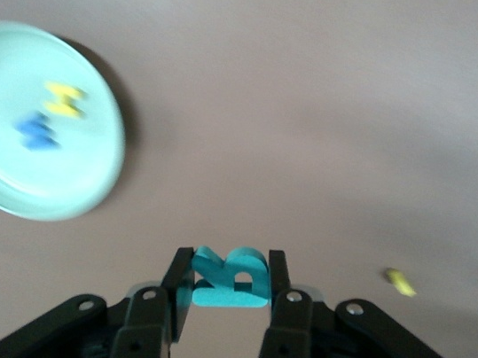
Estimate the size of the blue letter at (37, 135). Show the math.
Physical size ≈ 3.7 cm
Edge pixels: (28, 117), (44, 149)
Size in the image = sqrt((44 - 28)^2 + (149 - 117)^2) = 36 px
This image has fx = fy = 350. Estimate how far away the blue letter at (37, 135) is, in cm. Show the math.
Depth = focal length * physical size / size in the image = 350 * 3.7 / 36 = 36.0 cm
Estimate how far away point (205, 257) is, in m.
0.147
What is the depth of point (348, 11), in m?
0.323
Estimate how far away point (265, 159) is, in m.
0.366
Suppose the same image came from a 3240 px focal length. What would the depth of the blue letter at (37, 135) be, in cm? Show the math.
Depth = focal length * physical size / size in the image = 3240 * 3.7 / 36 = 333.0 cm
